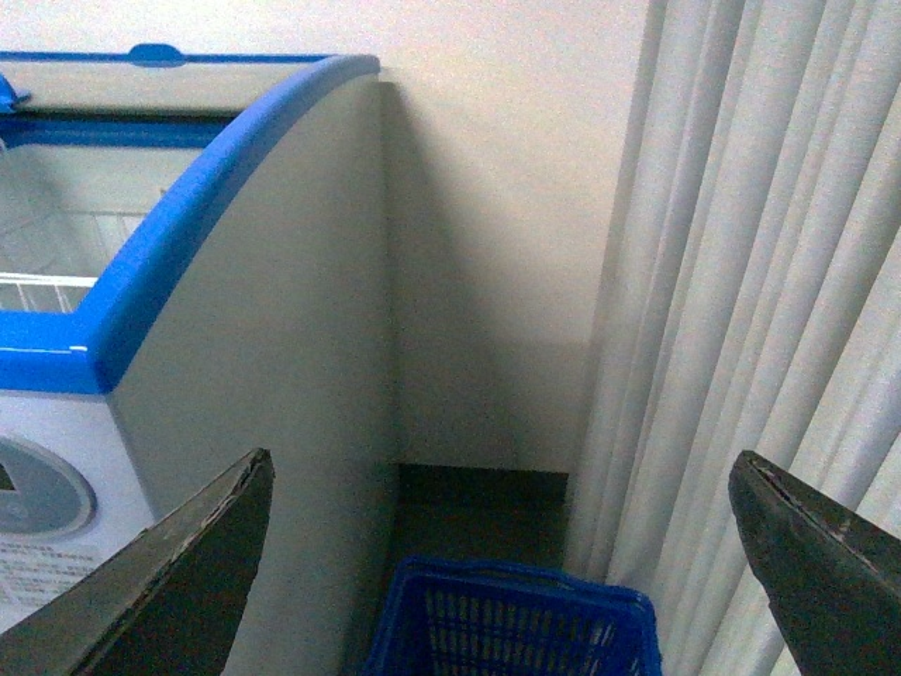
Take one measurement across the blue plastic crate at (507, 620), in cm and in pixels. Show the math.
Physical size ≈ 30.1 cm
Edge pixels: (382, 616), (653, 616)
Apparent size = 653 - 382 = 271 px
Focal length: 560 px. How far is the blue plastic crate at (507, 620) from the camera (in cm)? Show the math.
Depth = focal length * physical size / apparent size = 560 * 30.1 / 271 = 62.2 cm
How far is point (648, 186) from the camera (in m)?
0.549
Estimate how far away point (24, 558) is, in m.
0.306
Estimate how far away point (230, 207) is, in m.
0.328
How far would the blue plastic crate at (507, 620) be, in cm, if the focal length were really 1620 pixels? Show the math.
Depth = focal length * physical size / apparent size = 1620 * 30.1 / 271 = 179.9 cm
